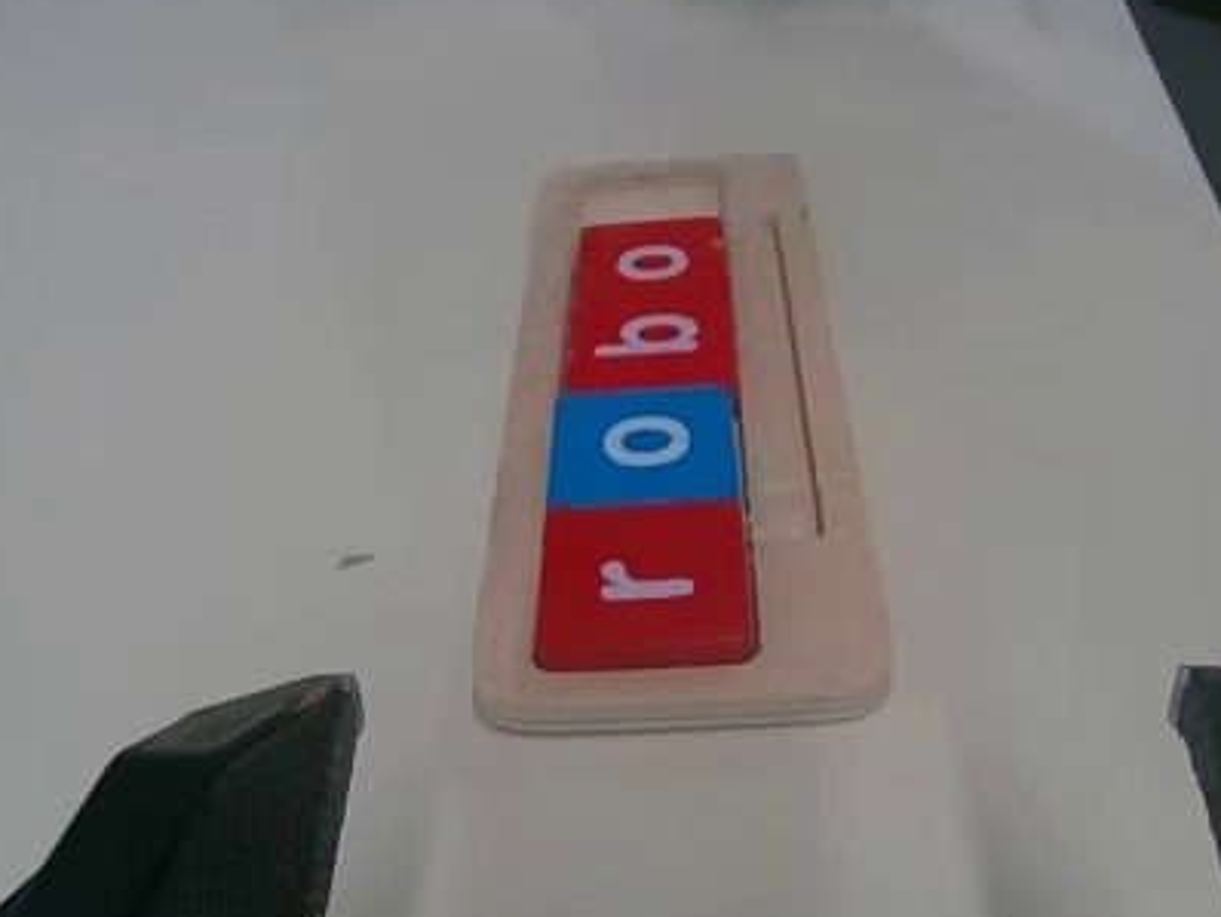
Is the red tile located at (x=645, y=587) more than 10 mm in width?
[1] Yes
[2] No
1
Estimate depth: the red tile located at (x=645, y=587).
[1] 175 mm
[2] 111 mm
1
